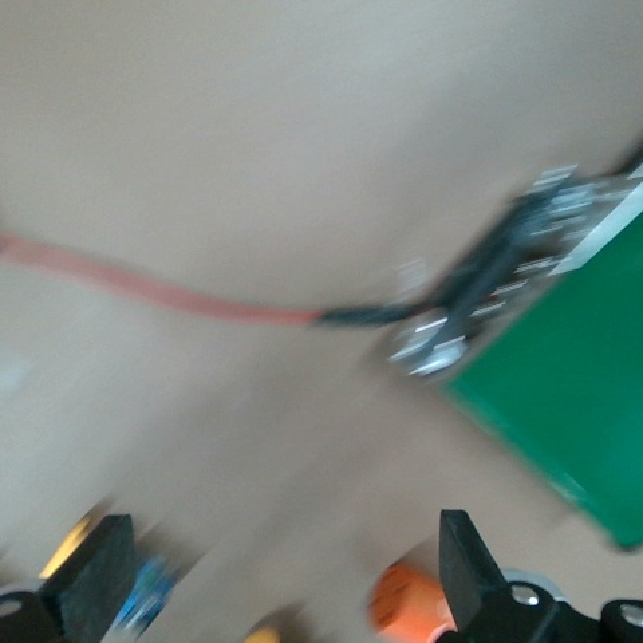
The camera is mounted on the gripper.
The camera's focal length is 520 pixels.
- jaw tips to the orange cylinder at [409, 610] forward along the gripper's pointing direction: 6.1 inches
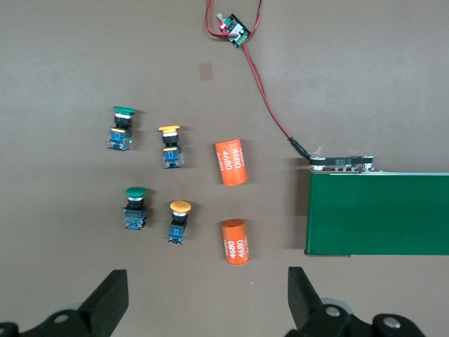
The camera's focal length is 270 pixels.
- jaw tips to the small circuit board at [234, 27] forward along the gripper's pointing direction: 13.3 inches
